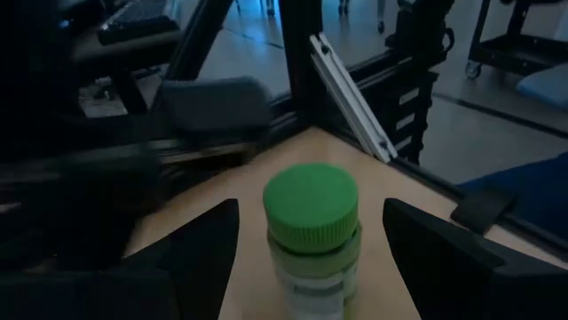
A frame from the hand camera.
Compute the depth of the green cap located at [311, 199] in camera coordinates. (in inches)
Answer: 4.9 in
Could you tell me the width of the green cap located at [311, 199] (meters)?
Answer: 0.038 m
